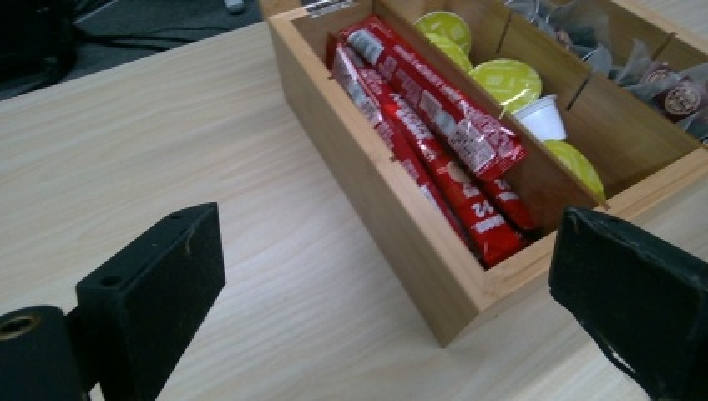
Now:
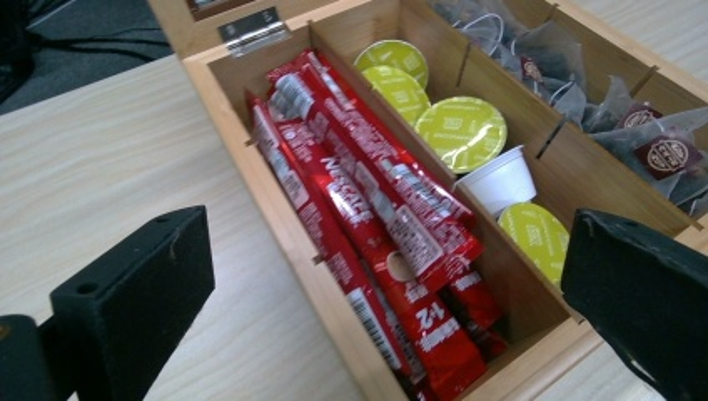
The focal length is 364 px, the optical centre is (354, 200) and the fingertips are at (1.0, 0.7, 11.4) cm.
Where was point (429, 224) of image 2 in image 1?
[485, 132]
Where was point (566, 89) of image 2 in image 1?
[594, 53]
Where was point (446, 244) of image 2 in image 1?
[498, 149]
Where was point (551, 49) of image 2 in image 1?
[581, 22]
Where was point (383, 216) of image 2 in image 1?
[444, 131]
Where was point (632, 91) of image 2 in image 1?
[652, 55]
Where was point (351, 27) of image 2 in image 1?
[407, 0]
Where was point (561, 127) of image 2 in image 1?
[590, 78]
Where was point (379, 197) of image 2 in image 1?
[441, 116]
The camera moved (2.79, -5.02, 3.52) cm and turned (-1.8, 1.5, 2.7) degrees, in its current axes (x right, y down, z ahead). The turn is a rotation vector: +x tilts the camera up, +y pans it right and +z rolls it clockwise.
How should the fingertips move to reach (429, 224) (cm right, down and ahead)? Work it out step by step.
In image 1: (485, 132)
Lens distortion: small
Without the rotation = (485, 132) rotated by (1.8, -1.5, -2.7) degrees = (472, 115)
Shift in y = 115 − 224 = -109 px
Pixels from centre = 115 − 200 = -85 px
Depth = (focal length × move down − pixels from centre × move ahead) / shift = (364 × (-5.02) − (-85) × 3.52) / (-109) = (-1827.28 − (-299.2)) / (-109) = -1528.08 / (-109) = 14.0 cm
Right of the camera = (x − centre x) × depth / focal length = (429 − 354) × 14.0 / 364 = 2.9 cm
Down from the camera = (y − centre y) × depth / focal length = (224 − 200) × 14.0 / 364 = 0.9 cm
From the fingertips = (right, down, depth) − fingertips = (2.9, 0.9, 14.0) − (1.0, 0.7, 11.4) = (1.9, 0.2, 2.6) cm
If I closed now, would that point be between the fingertips? no
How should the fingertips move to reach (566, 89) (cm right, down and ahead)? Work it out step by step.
In image 1: (594, 53)
Lens distortion: small
Without the rotation = (594, 53) rotated by (1.8, -1.5, -2.7) degrees = (576, 31)
Shift in y = 31 − 89 = -58 px
Pixels from centre = 31 − 200 = -169 px
Depth = (focal length × move down − pixels from centre × move ahead) / shift = (364 × (-5.02) − (-169) × 3.52) / (-58) = (-1827.28 − (-594.88)) / (-58) = -1232.4 / (-58) = 21.2 cm
Right of the camera ≈ 12.5 cm
Down from the camera ≈ -6.5 cm
From the fingertips = (right, down, depth) − fingertips = (12.5, -6.5, 21.2) − (1.0, 0.7, 11.4) = (11.5, -7.2, 9.8) cm
If I closed now, would that point be between the fingertips? no
